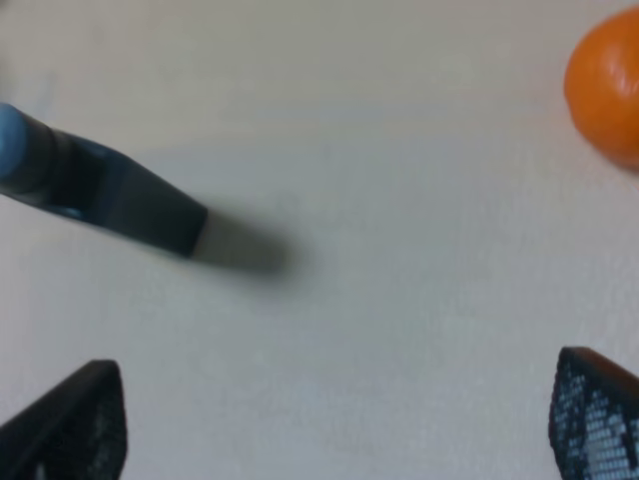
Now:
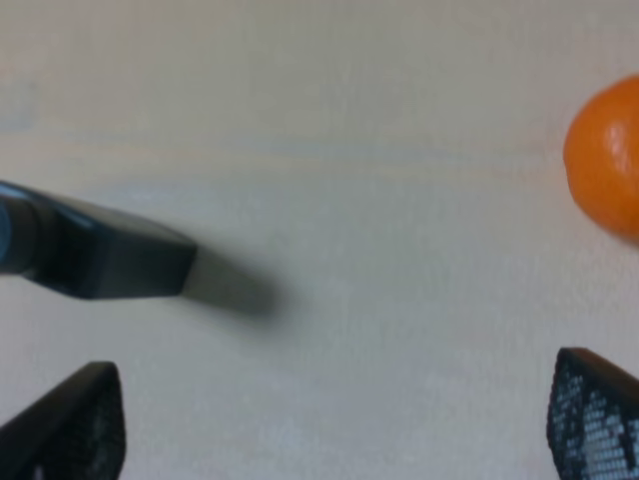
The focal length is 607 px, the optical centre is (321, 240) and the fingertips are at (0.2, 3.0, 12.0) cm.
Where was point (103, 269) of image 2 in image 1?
[115, 199]
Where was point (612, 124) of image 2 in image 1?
[608, 48]
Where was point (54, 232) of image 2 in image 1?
[68, 154]
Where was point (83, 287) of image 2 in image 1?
[93, 212]
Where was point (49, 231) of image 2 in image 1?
[64, 154]
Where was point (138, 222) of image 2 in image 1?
[151, 170]
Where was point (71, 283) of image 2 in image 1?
[82, 209]
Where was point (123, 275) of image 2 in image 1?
[134, 212]
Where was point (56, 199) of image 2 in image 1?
[72, 134]
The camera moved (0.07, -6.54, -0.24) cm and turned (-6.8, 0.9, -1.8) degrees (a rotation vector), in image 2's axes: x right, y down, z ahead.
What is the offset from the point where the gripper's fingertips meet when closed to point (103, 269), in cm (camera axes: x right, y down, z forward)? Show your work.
Match in image 1: (115, 199)
Lens distortion: small
Corrected for the turn = (115, 199) rotated by (6.8, -0.9, 1.8) degrees = (103, 118)
Parallax in y = 118 − 269 = -151 px
Pixels from centre = 118 − 240 = -122 px
Depth = (focal length × move down − pixels from centre × move ahead) / parallax = (607 × (-6.54) − (-122) × (-0.24)) / (-151) = (-3969.78 − 29.28) / (-151) = -3999.06 / (-151) = 26.5 cm
Right of the camera = (x − centre x) × depth / focal length = (103 − 321) × 26.5 / 607 = -9.5 cm
Down from the camera = (y − centre y) × depth / focal length = (269 − 240) × 26.5 / 607 = 1.3 cm
Offset = (right, down, depth) − fingertips = (-9.5, 1.3, 26.5) − (0.2, 3.0, 12.0) = (-9.7, -1.7, 14.5) cm
Between the fingers? no
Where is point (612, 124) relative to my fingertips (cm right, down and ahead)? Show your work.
Match in image 1: (608, 48)
Lens distortion: small
Corrected for the turn = (608, 48) rotated by (6.8, -0.9, 1.8) degrees = (616, -23)
Parallax in y = -23 − 124 = -147 px
Pixels from centre = -23 − 240 = -263 px
Depth = (focal length × move down − pixels from centre × move ahead) / parallax = (607 × (-6.54) − (-263) × (-0.24)) / (-147) = (-3969.78 − 63.12) / (-147) = -4032.9 / (-147) = 27.4 cm
Right of the camera = (x − centre x) × depth / focal length = (612 − 321) × 27.4 / 607 = 13.1 cm
Down from the camera = (y − centre y) × depth / focal length = (124 − 240) × 27.4 / 607 = -5.2 cm
Offset = (right, down, depth) − fingertips = (13.1, -5.2, 27.4) − (0.2, 3.0, 12.0) = (12.9, -8.2, 15.4) cm
Between the fingers? no
